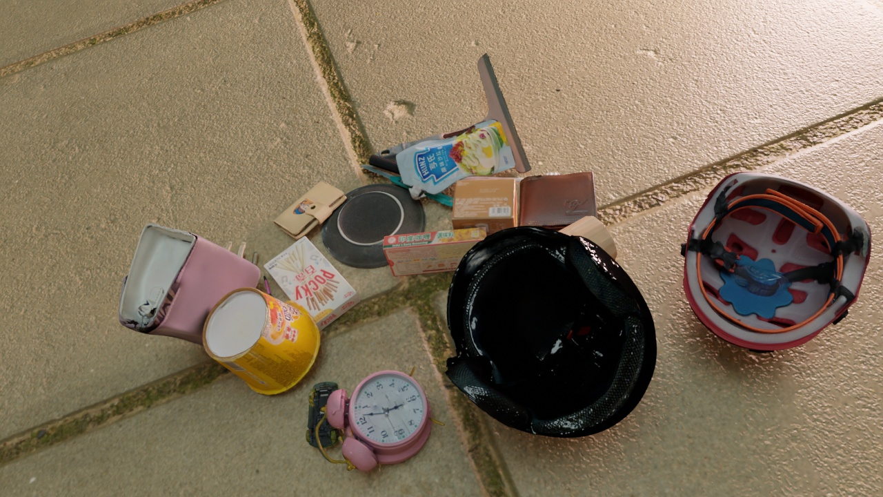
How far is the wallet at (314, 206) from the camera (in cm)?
108.5
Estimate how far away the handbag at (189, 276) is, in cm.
90.4
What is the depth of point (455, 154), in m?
1.050
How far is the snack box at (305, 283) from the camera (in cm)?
100.5
